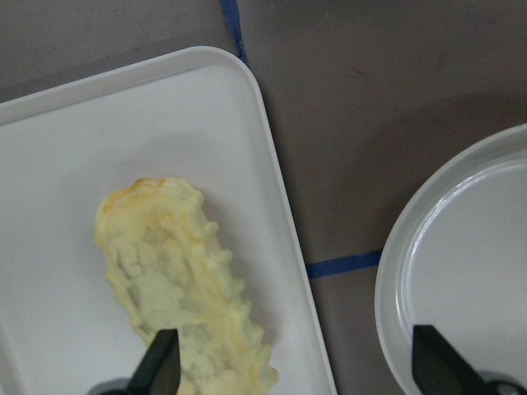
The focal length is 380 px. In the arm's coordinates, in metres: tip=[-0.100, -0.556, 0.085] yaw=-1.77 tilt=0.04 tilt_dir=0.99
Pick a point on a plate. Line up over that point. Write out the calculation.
Plate: at (453, 273)
Going straight down, the gripper lands at: (289, 276)
Offset right in the picture ~ 0.100 m
Offset up in the picture ~ 0.002 m
Picture right, in the arm's axes = (cos(yaw), sin(yaw)) = (cos(-1.77), sin(-1.77)) = (-0.198, -0.980)
Picture up, in the arm's axes = (-sin(yaw), cos(yaw)) = (0.980, -0.198)
Move = offset right * picture right + offset up * picture up = 0.100 * (-0.198, -0.980) + 0.002 * (0.980, -0.198) = (-0.018, -0.098) m
New position = tip + move = (-0.100, -0.556) + (-0.018, -0.098) = (-0.118, -0.654) m
Distance to move = sqrt((-0.018)**2 + (-0.098)**2) = 0.100 m
Lined up already (within 0.02 m)? 0.100 >= 0.02, so no
